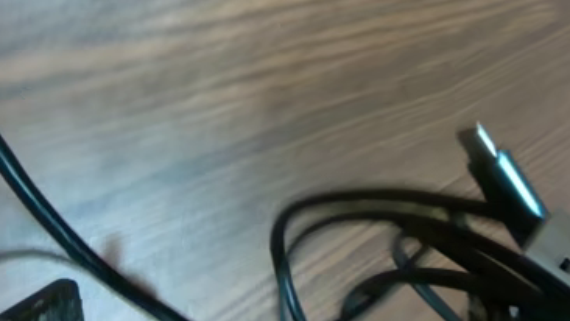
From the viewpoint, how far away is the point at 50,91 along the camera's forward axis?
0.21m

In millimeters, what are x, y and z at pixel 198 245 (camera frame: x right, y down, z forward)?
(-47, 46, 280)

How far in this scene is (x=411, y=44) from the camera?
0.30 meters

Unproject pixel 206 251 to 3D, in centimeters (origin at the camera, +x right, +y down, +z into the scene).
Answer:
(-4.4, 5.0, 28.5)

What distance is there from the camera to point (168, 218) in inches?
10.43

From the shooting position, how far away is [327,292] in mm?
347

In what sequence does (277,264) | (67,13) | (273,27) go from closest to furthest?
(67,13) < (273,27) < (277,264)

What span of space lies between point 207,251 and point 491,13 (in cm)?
23.7

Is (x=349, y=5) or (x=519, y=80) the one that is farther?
(x=519, y=80)

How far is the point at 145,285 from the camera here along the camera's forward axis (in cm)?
27.3

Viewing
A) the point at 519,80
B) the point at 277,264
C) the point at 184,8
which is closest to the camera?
the point at 184,8

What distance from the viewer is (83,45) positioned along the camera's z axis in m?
0.21

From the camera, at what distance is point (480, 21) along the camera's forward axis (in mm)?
327

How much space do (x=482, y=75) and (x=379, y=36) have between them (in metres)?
0.10

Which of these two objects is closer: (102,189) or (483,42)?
(102,189)

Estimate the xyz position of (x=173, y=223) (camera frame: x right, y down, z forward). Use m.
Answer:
(-0.058, 0.033, 0.267)

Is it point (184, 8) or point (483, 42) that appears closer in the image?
point (184, 8)

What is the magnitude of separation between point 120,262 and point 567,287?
0.21 metres

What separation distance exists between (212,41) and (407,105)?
140 mm

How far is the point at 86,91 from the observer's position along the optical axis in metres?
0.22

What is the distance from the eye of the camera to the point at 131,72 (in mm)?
227

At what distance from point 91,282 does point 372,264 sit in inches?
7.52

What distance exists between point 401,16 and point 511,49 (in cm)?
10.9
